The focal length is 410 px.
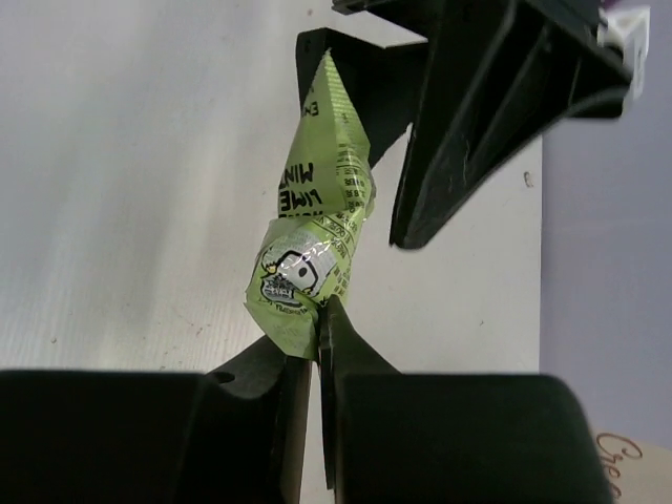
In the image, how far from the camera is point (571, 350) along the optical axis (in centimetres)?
61.3

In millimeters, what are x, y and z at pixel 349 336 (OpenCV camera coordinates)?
(3, 20, 103)

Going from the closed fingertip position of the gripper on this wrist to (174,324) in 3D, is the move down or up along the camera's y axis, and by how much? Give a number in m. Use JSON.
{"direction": "down", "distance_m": 0.029}

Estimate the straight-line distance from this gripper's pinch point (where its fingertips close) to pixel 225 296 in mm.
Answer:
175

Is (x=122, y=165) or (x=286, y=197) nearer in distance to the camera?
(x=286, y=197)

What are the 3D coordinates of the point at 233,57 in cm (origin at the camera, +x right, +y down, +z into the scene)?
(-8.2, -16.0, 32.6)

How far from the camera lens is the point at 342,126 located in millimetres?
126

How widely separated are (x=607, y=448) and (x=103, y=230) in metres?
0.374

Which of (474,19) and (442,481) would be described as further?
(474,19)

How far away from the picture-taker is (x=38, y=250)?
0.234 meters

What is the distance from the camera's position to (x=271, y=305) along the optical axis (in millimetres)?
110

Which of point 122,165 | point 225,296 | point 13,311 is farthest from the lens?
point 225,296

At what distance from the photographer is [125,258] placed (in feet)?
0.865

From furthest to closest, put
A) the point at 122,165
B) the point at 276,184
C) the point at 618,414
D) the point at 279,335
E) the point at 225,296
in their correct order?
1. the point at 618,414
2. the point at 276,184
3. the point at 225,296
4. the point at 122,165
5. the point at 279,335

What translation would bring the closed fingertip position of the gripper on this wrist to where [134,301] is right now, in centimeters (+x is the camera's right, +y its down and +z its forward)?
(-12.4, 1.2, 11.6)

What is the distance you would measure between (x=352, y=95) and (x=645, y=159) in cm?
61.3

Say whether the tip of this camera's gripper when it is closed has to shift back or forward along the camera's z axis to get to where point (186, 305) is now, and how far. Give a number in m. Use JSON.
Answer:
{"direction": "forward", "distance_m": 0.138}

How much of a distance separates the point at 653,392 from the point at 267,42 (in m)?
0.620

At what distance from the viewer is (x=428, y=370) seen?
1.492ft

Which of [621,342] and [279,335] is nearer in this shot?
[279,335]

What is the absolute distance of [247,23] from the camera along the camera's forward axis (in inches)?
13.25

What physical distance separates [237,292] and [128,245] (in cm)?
8.4

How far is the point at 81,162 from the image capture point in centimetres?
25.1

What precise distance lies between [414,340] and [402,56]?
31.8 centimetres

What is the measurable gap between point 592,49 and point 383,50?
81 mm

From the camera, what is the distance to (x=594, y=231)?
0.622 metres

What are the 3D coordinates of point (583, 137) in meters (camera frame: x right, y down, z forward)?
(0.402, -0.197, 0.662)
